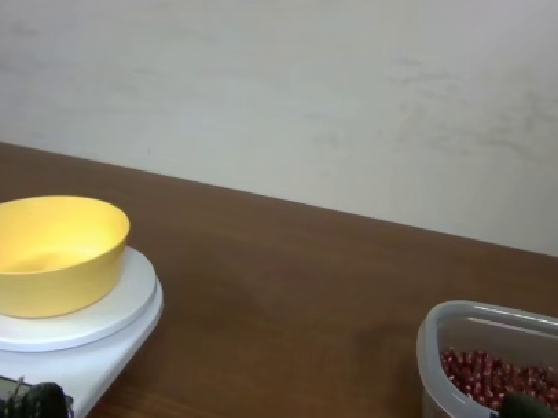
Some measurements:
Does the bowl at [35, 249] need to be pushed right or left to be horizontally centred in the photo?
Right
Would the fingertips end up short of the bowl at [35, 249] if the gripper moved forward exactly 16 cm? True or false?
True
